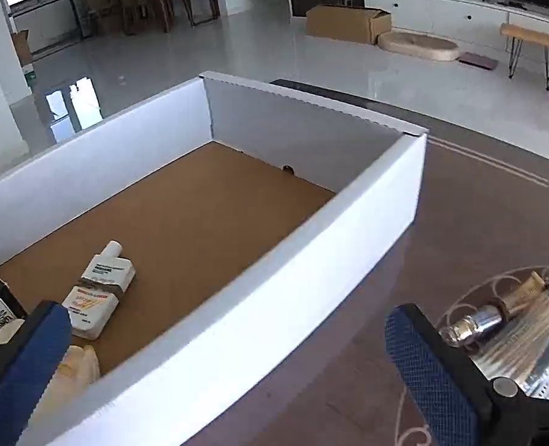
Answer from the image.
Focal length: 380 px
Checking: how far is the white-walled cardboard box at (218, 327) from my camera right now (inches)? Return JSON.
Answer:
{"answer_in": 7.1}
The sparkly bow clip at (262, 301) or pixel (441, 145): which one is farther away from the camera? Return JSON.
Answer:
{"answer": null}
